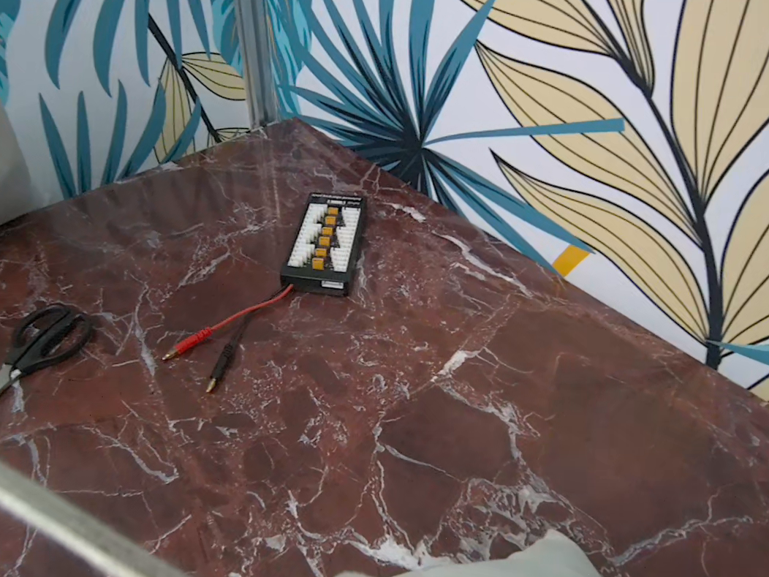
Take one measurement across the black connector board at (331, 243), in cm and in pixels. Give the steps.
True size ~ 6.9 cm
Edges: (296, 236), (359, 249)
Apparent size = sqrt((359 - 296)**2 + (249 - 236)**2) = 64 px
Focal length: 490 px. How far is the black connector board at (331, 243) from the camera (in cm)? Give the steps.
Depth = focal length * true size / apparent size = 490 * 6.9 / 64 = 52.8 cm
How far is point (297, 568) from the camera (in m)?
0.312
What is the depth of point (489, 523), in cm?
33.0
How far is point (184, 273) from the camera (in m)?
0.504
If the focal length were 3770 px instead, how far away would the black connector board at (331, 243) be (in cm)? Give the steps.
Depth = focal length * true size / apparent size = 3770 * 6.9 / 64 = 406.5 cm
